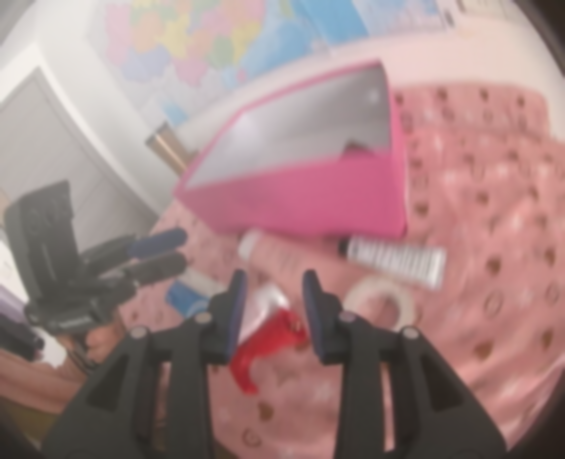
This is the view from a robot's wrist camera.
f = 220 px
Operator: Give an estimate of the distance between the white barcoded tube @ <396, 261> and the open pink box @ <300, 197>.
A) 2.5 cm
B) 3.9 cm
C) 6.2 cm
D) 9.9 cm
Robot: D
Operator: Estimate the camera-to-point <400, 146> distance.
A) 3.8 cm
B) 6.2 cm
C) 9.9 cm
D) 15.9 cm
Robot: D
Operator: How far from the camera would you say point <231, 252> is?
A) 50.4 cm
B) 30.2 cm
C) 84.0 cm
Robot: B
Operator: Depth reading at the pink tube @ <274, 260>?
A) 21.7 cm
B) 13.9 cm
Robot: A
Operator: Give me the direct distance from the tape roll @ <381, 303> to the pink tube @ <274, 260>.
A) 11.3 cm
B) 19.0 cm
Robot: A
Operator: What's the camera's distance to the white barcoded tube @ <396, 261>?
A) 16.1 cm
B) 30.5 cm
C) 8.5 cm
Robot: A
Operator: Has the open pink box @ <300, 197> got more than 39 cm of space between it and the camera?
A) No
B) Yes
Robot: A
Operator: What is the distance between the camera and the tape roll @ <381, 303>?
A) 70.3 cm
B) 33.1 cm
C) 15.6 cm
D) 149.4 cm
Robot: C
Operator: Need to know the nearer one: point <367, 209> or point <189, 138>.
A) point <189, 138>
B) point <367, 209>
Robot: B
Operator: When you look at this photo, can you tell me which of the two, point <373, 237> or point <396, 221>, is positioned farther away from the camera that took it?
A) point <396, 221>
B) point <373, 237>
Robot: B
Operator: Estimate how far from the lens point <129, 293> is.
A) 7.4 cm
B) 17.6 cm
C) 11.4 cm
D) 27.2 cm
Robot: C
